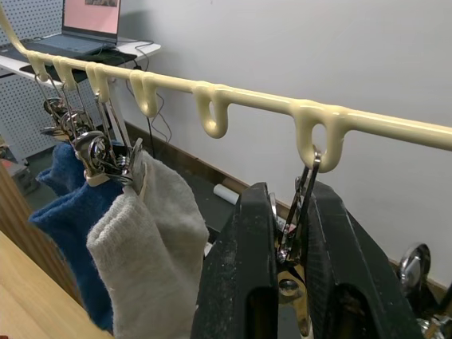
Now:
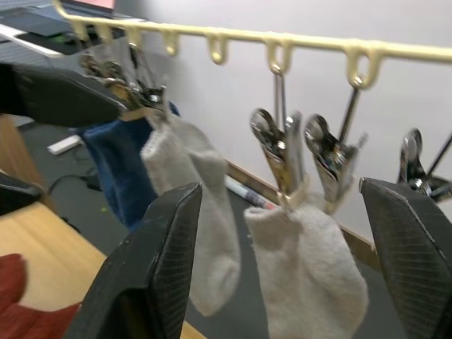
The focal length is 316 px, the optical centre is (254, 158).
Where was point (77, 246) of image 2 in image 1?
[74, 319]
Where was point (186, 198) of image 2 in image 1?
on the gripper
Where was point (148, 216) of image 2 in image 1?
on the gripper
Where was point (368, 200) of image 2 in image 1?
on the gripper
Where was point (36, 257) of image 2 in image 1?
[25, 335]
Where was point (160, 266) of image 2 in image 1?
on the gripper
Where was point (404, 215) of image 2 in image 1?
on the gripper
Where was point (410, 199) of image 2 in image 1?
on the gripper
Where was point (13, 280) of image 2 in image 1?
out of view
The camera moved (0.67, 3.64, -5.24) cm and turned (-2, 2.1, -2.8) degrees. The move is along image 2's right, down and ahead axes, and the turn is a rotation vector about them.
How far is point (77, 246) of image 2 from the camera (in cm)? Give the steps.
Match in image 1: (74, 319)
Lens distortion: small
Corrected for the turn = (74, 319) rotated by (2, -2.1, 2.8) degrees = (54, 299)
Parallax in y = 299 - 246 = 53 px
Pixels from centre = 299 - 158 = 141 px
Depth = (focal length · move down - pixels from centre · move ahead) / parallax = (316 · 3.64 - 141 · (-5.24)) / 53 = (1150.24 - (-738.84)) / 53 = 1889.08 / 53 = 35.6 cm
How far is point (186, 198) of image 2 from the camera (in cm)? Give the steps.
Match in image 1: it moves with the camera, so can't triangulate
Estimated depth ≈ 8.8 cm
